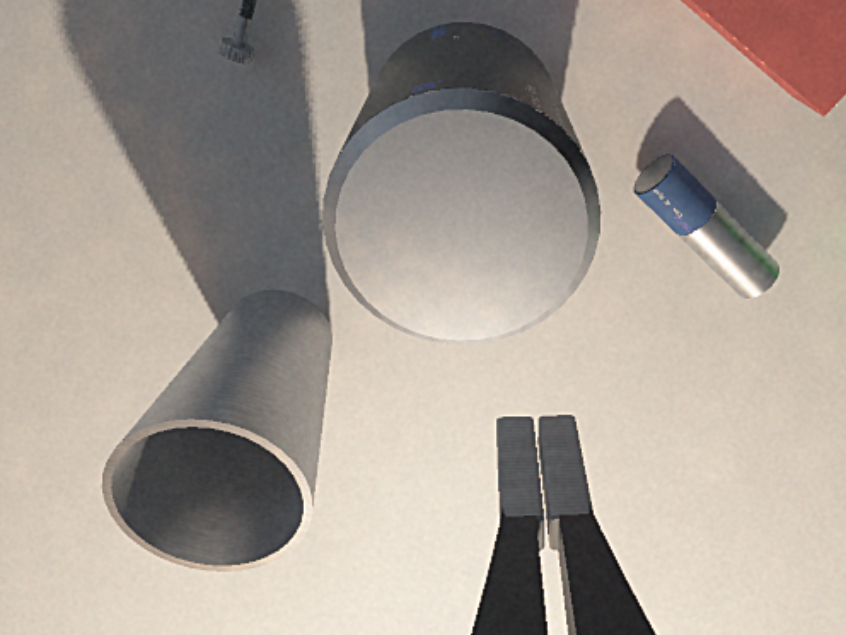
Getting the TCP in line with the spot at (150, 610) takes 20.4 centimetres to the left and 25.5 centimetres down.
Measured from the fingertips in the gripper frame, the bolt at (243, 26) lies 9.7 centimetres to the left, 6.8 centimetres up and 14.3 centimetres forward.
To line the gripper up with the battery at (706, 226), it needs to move 7.8 centimetres to the right.
